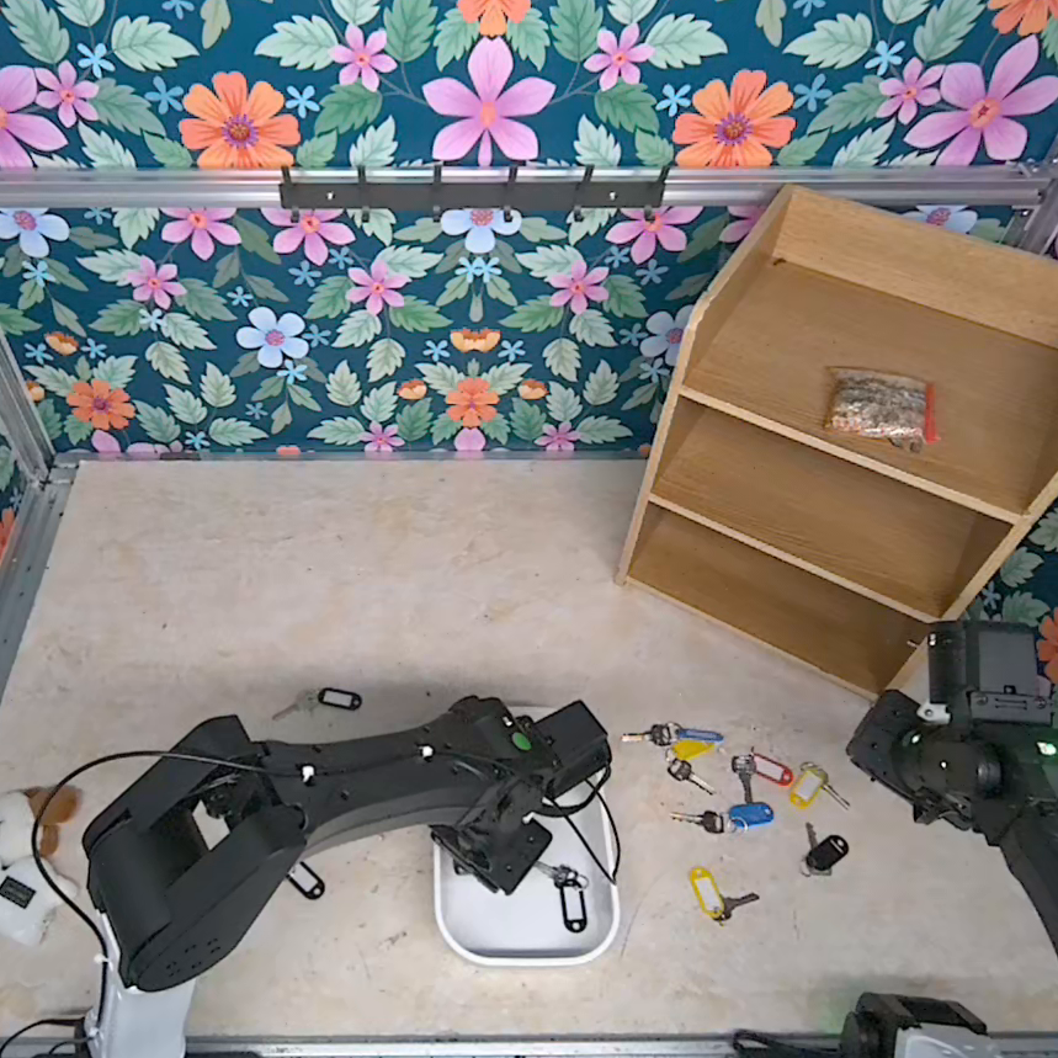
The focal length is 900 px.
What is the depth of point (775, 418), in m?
0.820
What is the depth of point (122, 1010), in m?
0.552
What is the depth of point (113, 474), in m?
1.219
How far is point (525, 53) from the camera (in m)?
0.863
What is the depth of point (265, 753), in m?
0.514
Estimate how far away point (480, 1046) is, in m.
0.793
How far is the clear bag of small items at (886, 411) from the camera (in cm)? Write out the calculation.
Opposite edges: (828, 403), (943, 419)
Actual span ≈ 9.7 cm
Apparent span = √((943 − 828)² + (419 − 403)²) = 116 px
Depth = focal length × actual span / apparent span = 900 × 9.7 / 116 = 75.3 cm
